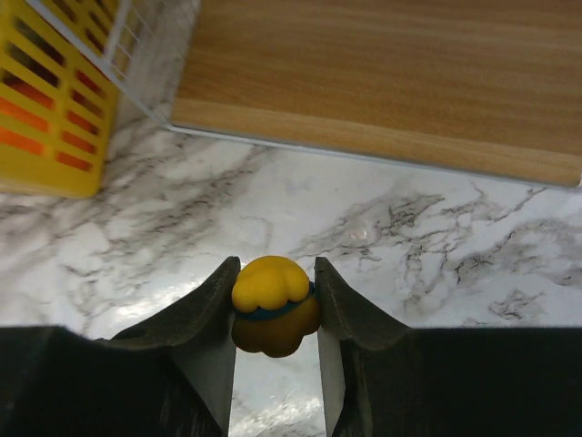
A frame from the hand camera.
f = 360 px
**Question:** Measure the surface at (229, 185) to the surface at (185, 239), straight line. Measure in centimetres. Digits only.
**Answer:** 5.3

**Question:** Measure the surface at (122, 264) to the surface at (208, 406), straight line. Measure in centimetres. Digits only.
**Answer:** 21.4

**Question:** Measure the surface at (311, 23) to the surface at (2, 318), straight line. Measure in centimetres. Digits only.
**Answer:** 33.2

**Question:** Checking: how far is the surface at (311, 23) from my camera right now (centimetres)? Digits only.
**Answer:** 27.0

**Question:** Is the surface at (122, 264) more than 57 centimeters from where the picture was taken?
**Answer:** no

